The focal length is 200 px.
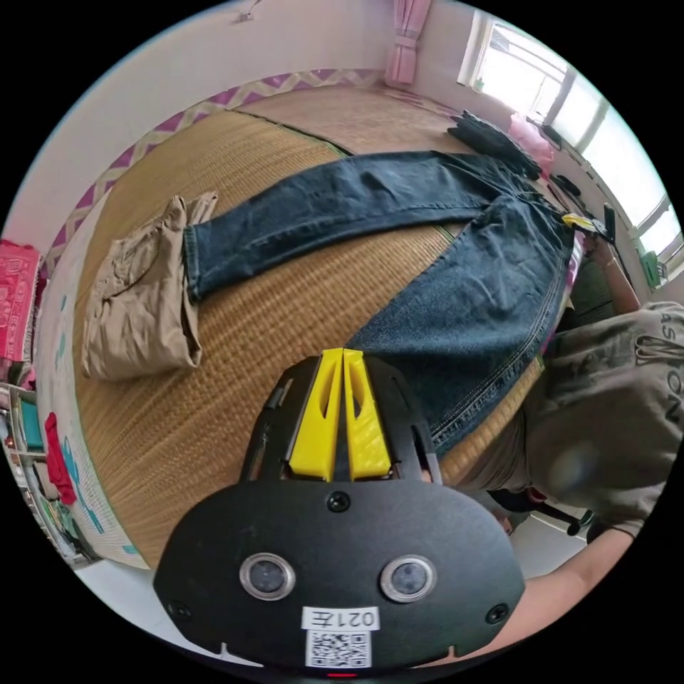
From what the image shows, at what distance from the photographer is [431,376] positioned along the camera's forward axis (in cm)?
26.9

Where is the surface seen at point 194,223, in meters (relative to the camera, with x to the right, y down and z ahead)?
(-0.317, -0.264, 0.304)

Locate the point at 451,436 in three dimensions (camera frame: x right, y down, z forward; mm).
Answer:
(154, 127, 248)

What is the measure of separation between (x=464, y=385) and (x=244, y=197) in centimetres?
58.7

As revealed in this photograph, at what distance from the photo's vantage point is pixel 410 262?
0.321m

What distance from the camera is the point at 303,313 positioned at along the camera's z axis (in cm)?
29.7

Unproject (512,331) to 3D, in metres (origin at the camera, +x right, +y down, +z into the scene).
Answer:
(0.297, -0.029, 0.279)

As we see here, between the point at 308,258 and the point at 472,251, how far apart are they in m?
0.324

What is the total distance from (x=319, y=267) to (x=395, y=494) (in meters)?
0.323

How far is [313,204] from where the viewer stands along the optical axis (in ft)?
1.099

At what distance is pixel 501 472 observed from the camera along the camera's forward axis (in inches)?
15.48

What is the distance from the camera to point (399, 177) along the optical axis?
1.225 feet

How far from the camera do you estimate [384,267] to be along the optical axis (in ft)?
1.038

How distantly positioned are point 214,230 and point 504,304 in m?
0.583

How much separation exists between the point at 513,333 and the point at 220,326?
499 millimetres

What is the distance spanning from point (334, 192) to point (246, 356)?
14.31 inches

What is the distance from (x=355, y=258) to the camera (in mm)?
319

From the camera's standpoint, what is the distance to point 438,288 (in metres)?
0.301
